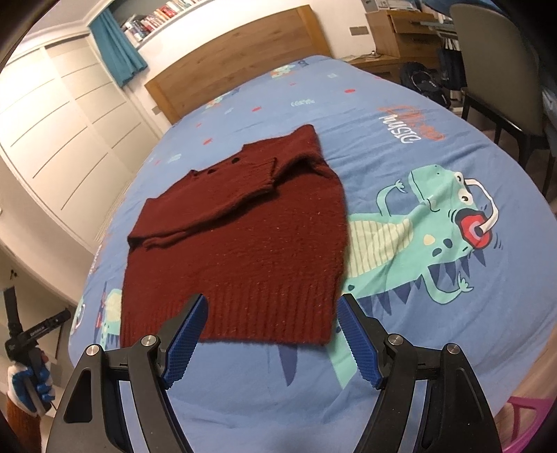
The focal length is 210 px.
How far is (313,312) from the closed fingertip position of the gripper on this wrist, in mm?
106

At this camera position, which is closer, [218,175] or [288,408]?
[288,408]

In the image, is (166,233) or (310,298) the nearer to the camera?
(310,298)

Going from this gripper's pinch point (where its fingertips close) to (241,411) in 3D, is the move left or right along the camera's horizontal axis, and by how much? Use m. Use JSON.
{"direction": "left", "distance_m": 0.041}

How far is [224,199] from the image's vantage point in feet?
1.28

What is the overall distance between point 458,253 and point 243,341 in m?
0.28

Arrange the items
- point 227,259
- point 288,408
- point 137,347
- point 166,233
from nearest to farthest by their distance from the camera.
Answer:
point 137,347, point 288,408, point 227,259, point 166,233

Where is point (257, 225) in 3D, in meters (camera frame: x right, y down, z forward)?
(-0.026, -0.019, 0.323)

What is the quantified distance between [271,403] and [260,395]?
17 mm

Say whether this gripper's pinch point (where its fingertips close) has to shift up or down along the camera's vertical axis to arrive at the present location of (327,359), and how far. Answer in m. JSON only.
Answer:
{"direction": "down", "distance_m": 0.093}

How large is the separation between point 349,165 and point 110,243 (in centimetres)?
80.5

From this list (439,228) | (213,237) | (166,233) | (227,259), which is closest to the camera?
(439,228)

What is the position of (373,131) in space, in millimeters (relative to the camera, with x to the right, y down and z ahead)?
(207, -225, 380)

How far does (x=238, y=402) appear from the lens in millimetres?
202

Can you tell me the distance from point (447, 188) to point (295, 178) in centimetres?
24.7

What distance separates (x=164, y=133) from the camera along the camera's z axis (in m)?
1.78

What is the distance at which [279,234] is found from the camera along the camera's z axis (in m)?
0.30

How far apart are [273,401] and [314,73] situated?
4.297 feet

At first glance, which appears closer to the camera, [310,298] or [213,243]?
[310,298]

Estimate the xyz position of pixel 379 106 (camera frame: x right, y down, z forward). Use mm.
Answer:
(279, -351, 444)

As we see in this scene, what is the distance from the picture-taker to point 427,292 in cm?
18.7

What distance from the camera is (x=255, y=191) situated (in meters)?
0.34

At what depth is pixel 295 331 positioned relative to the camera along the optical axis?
217mm

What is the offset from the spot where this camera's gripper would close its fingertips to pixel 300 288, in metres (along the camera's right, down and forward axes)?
(0.029, 0.022, 0.117)

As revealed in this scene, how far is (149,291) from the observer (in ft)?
1.17

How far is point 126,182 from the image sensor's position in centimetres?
135.3

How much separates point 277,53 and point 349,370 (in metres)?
1.91
